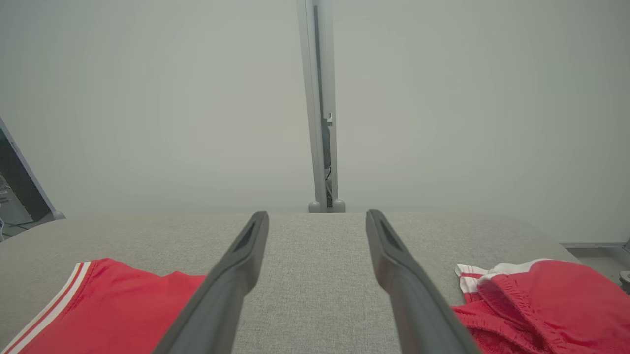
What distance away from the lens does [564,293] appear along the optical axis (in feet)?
0.713

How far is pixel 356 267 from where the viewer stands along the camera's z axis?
1.033ft

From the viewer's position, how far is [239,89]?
0.630 meters

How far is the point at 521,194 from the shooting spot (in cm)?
68.6

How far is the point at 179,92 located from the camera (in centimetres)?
64.5

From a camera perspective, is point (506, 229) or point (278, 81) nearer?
point (506, 229)

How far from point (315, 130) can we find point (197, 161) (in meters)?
0.369

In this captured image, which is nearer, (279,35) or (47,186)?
(279,35)

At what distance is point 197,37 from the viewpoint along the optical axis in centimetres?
58.3

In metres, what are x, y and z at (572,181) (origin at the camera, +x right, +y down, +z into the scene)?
(0.721, -0.042, 0.651)

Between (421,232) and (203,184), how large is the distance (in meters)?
0.653

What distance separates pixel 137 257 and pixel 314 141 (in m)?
0.483

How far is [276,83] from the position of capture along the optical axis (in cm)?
61.7

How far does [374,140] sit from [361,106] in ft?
0.314

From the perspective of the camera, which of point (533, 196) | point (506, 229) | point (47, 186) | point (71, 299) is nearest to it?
point (71, 299)

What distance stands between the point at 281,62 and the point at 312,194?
14.60 inches

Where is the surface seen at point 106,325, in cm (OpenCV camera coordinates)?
(-20.5, 12.8, 23.0)

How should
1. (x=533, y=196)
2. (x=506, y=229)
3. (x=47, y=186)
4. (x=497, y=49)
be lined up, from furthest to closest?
(x=47, y=186) → (x=533, y=196) → (x=497, y=49) → (x=506, y=229)

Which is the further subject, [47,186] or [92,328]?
[47,186]

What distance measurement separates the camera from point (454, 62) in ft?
1.833

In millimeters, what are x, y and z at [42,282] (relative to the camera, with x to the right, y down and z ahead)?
(-392, 125, 329)

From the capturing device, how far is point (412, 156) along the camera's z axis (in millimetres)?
671

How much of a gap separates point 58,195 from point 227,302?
3.849 ft
